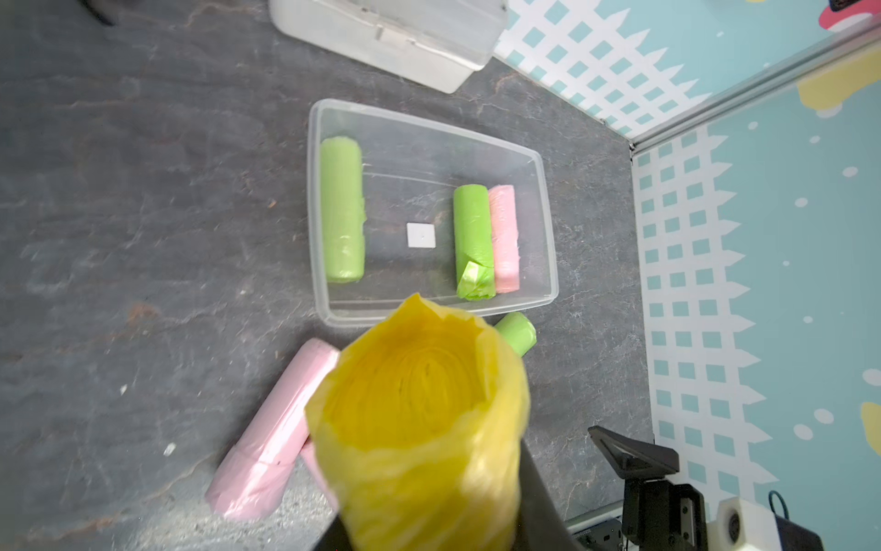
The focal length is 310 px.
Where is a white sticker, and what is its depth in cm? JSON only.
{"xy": [420, 232], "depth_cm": 40.8}
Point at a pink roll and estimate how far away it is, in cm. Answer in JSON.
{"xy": [246, 490], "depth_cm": 24.1}
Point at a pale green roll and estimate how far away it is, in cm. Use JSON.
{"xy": [515, 328], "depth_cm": 42.5}
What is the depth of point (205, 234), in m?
0.293
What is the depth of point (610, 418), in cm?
55.5
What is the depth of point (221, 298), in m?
0.293
